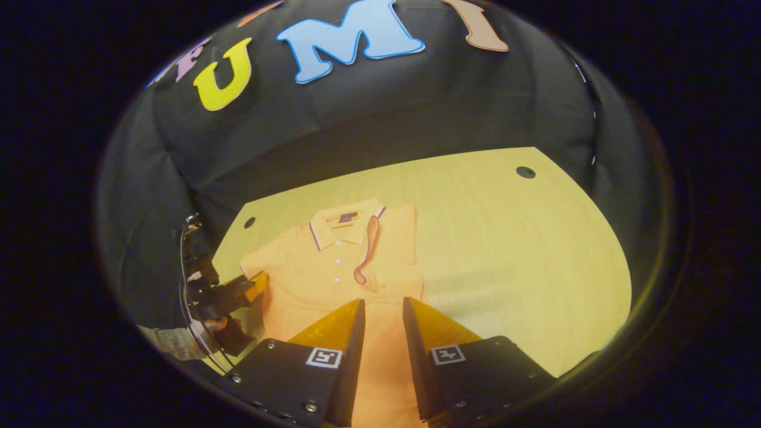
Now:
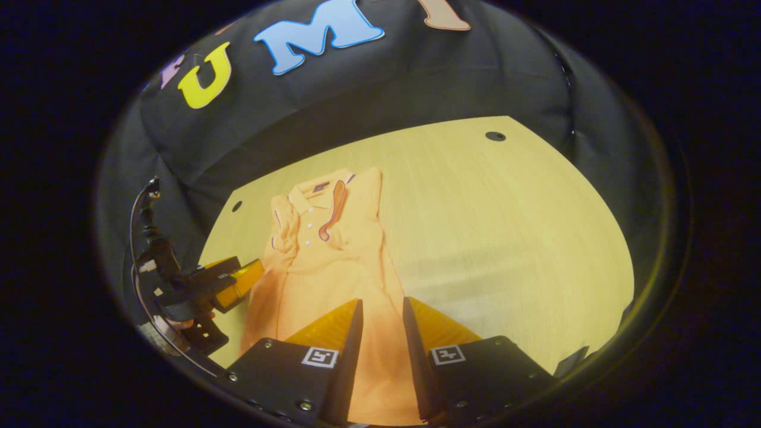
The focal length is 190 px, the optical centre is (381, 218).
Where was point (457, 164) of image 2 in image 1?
[492, 204]
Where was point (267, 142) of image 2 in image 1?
[286, 158]
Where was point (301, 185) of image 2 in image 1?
[324, 212]
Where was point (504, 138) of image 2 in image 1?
[534, 175]
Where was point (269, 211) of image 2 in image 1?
[288, 236]
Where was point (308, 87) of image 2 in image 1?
[337, 103]
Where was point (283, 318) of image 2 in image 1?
hidden
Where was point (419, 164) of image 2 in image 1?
[453, 200]
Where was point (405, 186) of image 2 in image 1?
[441, 226]
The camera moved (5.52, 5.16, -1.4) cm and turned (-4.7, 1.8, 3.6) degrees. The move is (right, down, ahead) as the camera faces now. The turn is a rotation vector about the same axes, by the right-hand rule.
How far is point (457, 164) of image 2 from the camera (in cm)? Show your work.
Same point in image 1: (492, 204)
Lens distortion: too large to triangulate
Depth ≈ 36.1 cm
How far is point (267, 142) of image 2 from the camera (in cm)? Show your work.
Same point in image 1: (286, 158)
Lens distortion: too large to triangulate
Depth ≈ 52.6 cm
